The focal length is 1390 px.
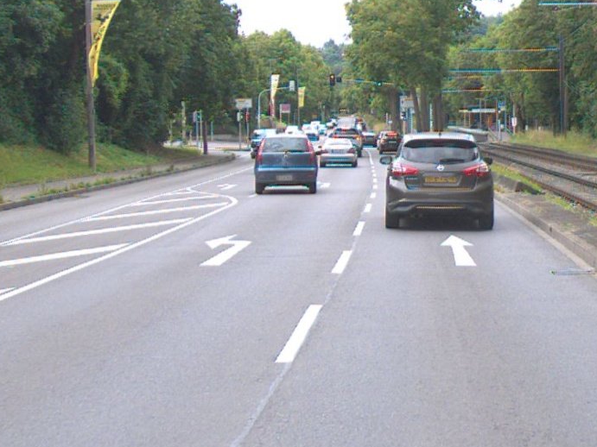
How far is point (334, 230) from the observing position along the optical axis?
72.5 ft

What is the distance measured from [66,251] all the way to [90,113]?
52152 millimetres

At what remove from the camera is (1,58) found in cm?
4716

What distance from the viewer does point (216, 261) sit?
17239 millimetres

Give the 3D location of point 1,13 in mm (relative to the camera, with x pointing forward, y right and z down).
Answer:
(44218, -9139, -6229)

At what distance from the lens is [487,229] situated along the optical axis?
21997mm

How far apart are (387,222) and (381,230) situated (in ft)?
6.83

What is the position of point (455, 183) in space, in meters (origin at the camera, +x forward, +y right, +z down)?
(21.54, 2.43, -0.59)

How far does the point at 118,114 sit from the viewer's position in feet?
252

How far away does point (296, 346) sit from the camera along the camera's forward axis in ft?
33.6

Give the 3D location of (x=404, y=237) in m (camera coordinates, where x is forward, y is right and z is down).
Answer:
(20.99, 1.60, 0.20)

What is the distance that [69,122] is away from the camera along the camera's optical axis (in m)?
61.3

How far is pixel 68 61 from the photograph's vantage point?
6189 cm

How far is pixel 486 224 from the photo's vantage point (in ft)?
72.3
